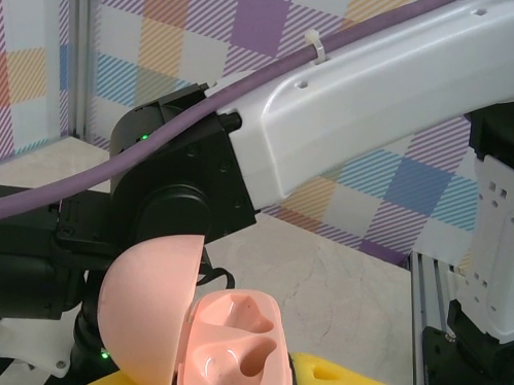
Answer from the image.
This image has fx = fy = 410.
**On which side should I place a label so it stays clear of the lid, right or left?
(A) right
(B) left**
A

**Which side of centre would the lid appear on in a copy of this photo wrongly mirrored left-to-right twice, left or right?
(A) right
(B) left**
B

